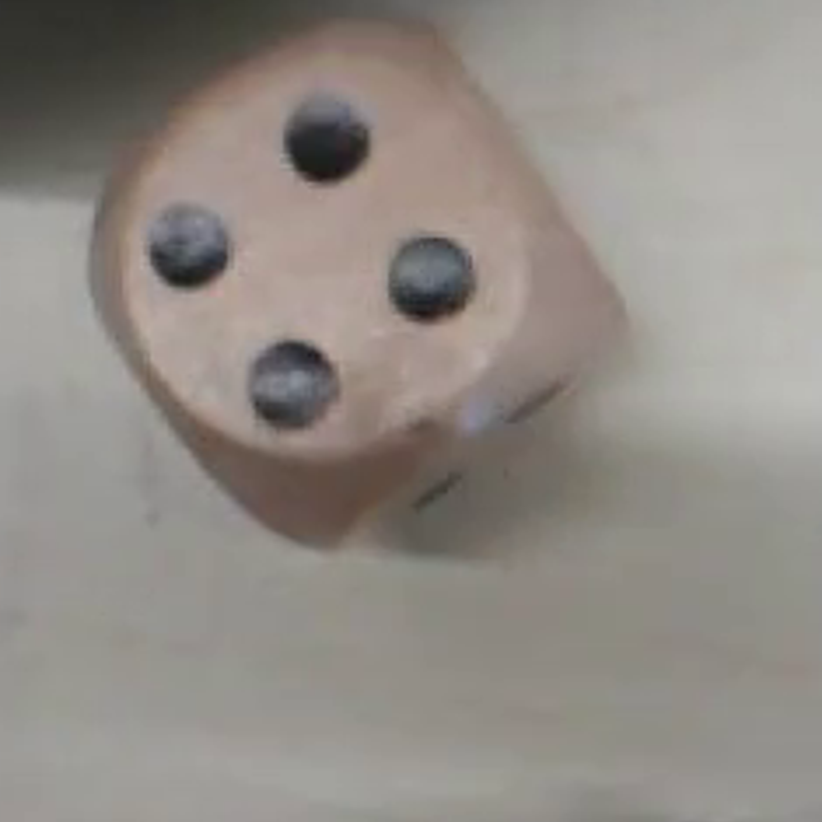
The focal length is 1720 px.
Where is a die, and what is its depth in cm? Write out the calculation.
Position in the image: (344, 281)
Opposite edges: (211, 81), (467, 465)
Apparent size = √((467 − 211)² + (465 − 81)²) = 462 px
Real size ≈ 3.0 cm
Distance = focal length × real size ÷ apparent size = 1720 × 3.0 ÷ 462 = 11.2 cm
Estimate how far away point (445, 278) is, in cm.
11.2
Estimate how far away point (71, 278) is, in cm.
14.4
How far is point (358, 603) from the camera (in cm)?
14.3
